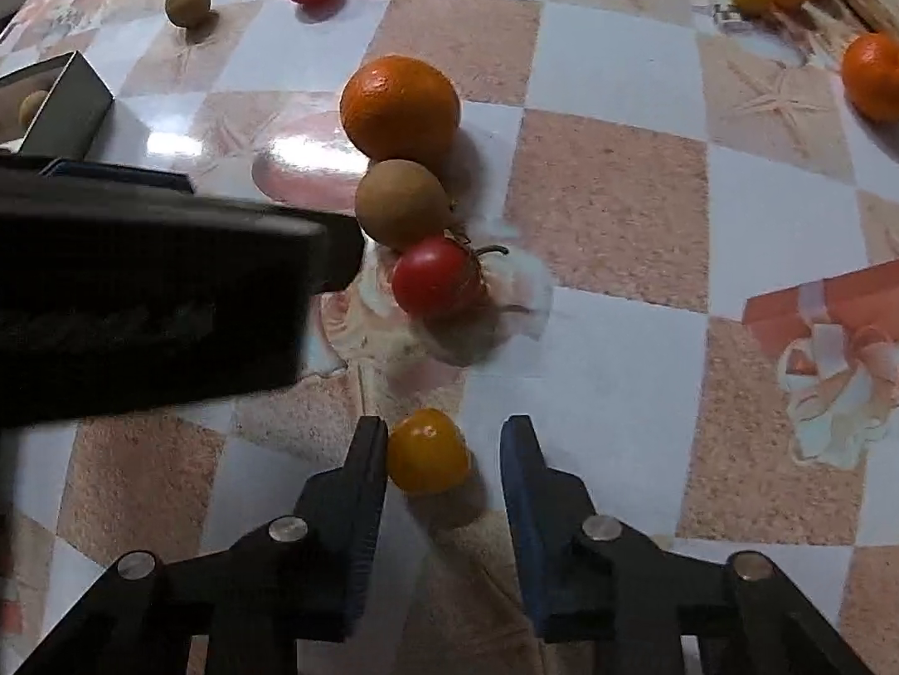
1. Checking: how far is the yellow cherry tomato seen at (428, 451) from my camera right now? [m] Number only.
0.117
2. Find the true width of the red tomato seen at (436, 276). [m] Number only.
0.023
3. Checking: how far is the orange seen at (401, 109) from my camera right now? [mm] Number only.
135
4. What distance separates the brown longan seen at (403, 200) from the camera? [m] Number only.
0.134
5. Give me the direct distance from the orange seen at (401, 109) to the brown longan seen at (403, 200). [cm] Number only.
2.7
